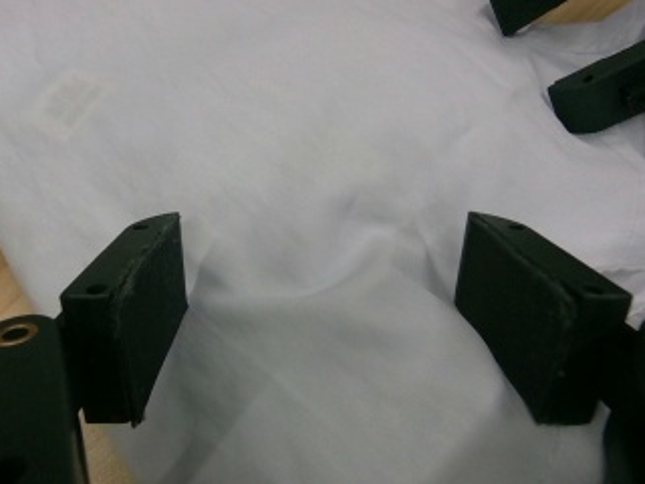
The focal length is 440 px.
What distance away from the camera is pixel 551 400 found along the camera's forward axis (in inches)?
3.01

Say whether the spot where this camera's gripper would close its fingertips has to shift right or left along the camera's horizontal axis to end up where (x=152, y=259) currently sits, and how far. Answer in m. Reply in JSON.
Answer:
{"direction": "left", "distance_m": 0.033}

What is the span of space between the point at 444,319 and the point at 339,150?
0.073 metres

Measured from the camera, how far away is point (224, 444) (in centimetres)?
8.7

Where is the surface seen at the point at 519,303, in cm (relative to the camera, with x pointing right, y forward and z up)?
(3.6, 8.3, -1.1)

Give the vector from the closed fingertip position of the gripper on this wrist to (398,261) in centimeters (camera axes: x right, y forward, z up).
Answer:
(1.9, 0.8, -0.3)

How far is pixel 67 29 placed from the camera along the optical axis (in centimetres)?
16.4

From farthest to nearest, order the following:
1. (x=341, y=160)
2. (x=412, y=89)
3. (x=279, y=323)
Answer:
(x=412, y=89) > (x=341, y=160) > (x=279, y=323)

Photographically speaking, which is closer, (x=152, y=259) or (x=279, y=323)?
(x=152, y=259)

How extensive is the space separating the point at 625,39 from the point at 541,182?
12.1 centimetres

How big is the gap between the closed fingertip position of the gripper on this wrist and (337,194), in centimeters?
3.6

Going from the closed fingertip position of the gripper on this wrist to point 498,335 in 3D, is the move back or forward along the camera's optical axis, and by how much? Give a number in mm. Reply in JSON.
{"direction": "back", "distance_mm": 23}

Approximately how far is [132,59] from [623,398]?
0.580 ft

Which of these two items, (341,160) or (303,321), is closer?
(303,321)

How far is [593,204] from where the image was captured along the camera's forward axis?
0.454 feet

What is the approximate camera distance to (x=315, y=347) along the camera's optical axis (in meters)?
0.101

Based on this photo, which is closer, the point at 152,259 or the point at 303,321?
the point at 152,259

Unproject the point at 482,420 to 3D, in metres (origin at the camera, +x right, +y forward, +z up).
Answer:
(0.032, 0.089, -0.035)

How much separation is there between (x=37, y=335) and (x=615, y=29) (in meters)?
0.265

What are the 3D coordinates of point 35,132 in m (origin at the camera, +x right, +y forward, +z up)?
(-0.100, 0.143, 0.038)

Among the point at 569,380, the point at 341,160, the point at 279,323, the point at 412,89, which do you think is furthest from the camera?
the point at 412,89

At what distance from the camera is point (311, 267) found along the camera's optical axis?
11.6 centimetres

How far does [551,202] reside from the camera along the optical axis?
0.140 metres

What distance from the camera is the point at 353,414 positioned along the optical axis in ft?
0.305

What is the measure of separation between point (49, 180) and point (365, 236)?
10.4 centimetres

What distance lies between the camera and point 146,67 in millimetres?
161

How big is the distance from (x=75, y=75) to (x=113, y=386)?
0.134 metres
